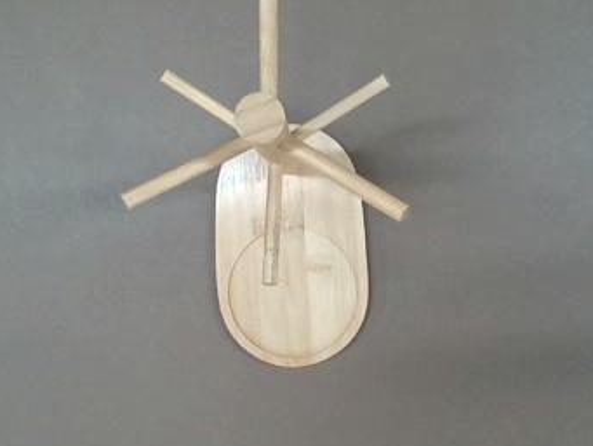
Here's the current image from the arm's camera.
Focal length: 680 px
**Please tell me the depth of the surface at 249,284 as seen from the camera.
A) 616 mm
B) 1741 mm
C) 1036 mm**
A)

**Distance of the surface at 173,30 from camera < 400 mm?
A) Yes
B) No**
B)

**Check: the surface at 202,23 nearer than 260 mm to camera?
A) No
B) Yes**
A)

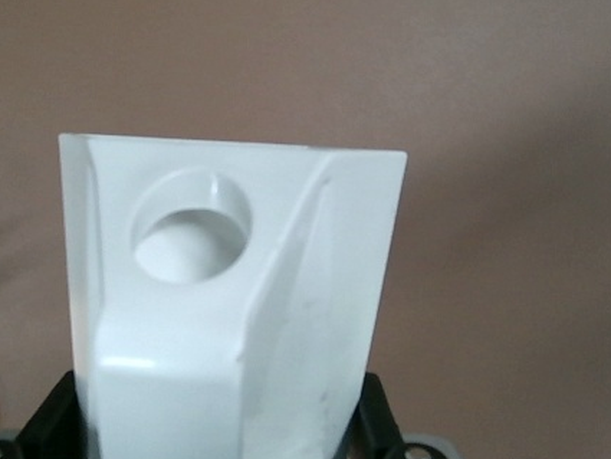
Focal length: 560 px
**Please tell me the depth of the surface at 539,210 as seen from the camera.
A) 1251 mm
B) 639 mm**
B)

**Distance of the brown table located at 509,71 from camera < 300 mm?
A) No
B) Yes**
A)

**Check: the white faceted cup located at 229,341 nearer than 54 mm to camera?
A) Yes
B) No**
B)

